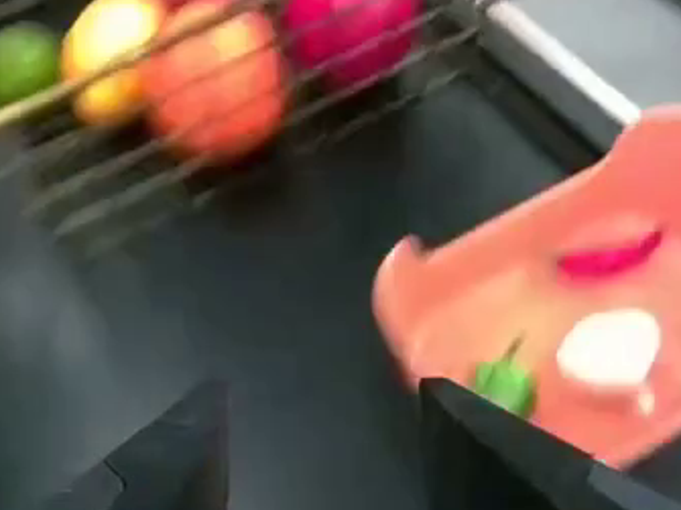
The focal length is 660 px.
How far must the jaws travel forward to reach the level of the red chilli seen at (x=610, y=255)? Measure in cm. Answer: 17.9
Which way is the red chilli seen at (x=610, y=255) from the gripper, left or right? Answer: right
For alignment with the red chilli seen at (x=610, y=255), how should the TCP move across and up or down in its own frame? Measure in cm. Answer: right by 13.4, then down by 2.7
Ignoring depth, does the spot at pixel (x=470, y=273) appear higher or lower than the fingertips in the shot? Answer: higher
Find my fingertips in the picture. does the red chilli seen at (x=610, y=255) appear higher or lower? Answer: higher
